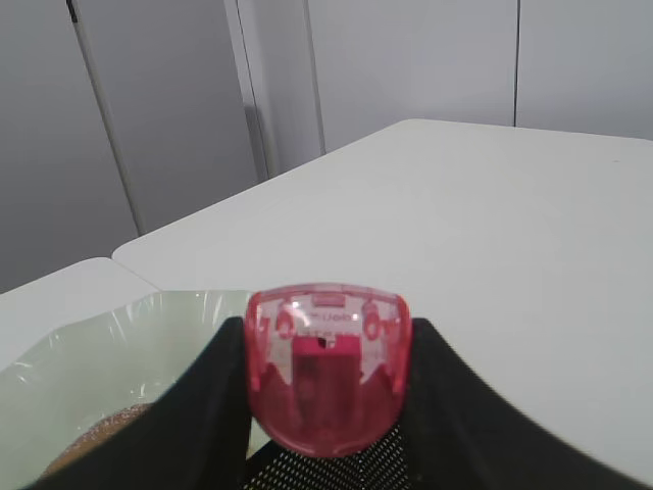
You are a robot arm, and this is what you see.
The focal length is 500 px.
(1) For my depth test, please say which of the spot at (66,372) and the sharpener near (327,369) is the farther object.
Solution: the spot at (66,372)
(2) What distance is the spot at (588,77) from the camera at?
Solution: 76.1cm
(3) So how far away from us is the spot at (64,115) in this picture?
Solution: 87.8cm
(4) how far away is the spot at (362,170) from the camera in this shot
Solution: 73.9cm
